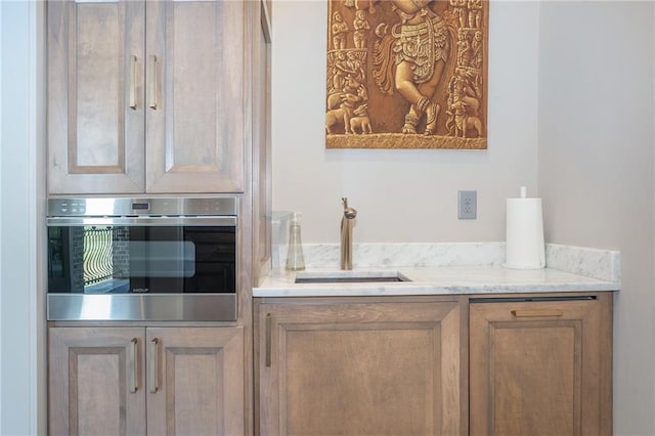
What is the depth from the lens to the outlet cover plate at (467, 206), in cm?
199.1
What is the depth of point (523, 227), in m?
1.82
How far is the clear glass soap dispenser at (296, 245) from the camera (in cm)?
187.0
